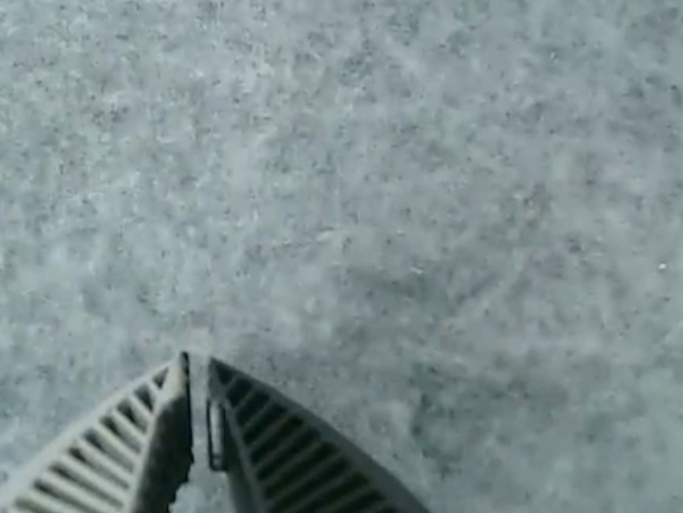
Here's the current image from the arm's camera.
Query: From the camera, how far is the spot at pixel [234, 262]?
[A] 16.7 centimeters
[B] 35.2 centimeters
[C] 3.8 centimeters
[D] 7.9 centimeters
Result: [A]
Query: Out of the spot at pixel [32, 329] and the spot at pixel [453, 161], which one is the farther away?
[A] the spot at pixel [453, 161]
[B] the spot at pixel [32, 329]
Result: [A]
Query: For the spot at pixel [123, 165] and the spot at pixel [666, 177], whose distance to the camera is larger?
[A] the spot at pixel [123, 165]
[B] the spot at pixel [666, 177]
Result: [B]
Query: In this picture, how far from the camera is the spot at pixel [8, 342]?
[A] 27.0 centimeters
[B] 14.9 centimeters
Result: [B]
